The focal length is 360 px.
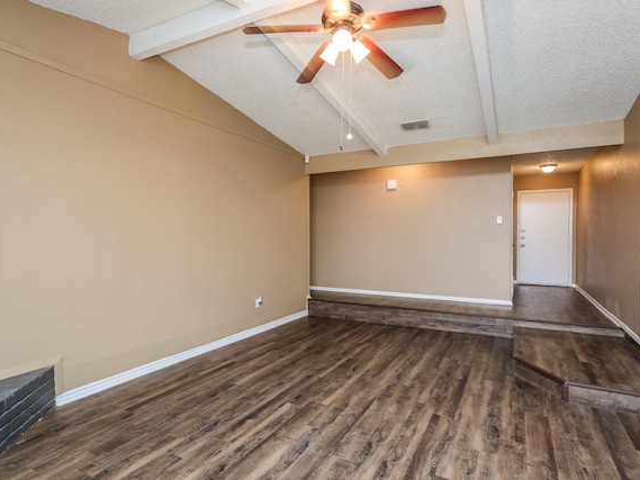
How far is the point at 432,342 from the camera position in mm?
4382

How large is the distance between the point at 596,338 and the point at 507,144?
245 cm

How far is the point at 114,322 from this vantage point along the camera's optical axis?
3.16 m

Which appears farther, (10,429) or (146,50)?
(146,50)

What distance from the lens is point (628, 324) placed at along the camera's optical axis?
3.80 metres

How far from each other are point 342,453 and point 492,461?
0.86 metres

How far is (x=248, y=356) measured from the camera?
3.89m

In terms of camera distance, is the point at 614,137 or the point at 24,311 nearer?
the point at 24,311

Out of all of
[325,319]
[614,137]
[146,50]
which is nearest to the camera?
[146,50]

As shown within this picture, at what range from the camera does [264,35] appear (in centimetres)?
303

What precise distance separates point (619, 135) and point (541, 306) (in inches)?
99.8

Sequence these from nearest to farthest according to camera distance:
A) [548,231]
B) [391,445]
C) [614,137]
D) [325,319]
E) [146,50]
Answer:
[391,445] → [146,50] → [614,137] → [325,319] → [548,231]

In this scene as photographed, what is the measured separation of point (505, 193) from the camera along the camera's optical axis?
523 centimetres

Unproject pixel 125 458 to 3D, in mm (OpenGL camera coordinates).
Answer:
(-1138, -1277, -2118)

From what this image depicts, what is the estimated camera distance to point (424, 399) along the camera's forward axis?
9.32ft

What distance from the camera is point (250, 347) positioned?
4190 mm

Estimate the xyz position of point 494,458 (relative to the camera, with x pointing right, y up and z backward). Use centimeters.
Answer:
(102, -127, -207)

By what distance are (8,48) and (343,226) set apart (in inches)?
192

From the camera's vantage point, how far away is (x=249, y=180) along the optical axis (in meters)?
4.63

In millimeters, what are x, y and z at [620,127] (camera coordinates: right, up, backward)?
(3298, 1236, -3857)

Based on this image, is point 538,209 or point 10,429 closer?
point 10,429

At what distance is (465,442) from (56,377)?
2.98m

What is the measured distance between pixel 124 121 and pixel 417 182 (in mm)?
4280
